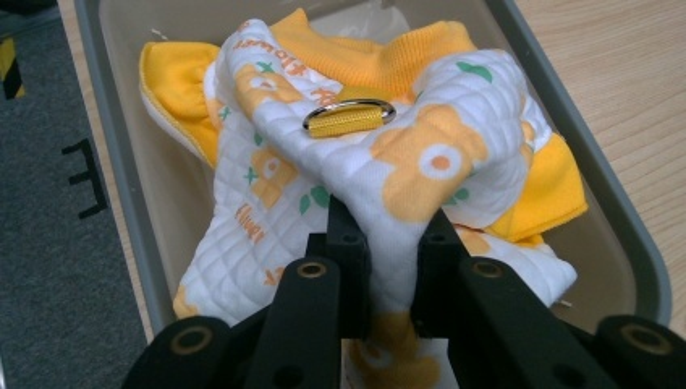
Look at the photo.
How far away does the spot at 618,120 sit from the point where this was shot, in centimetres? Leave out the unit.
24.9

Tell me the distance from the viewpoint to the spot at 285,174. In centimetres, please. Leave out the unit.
12.4

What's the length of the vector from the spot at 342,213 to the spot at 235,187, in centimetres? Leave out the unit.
7.6

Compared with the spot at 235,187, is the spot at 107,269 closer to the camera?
no

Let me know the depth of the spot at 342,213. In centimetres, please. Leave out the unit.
8.7

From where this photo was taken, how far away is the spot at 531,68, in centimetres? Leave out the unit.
16.4

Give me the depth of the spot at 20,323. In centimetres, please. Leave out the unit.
76.8

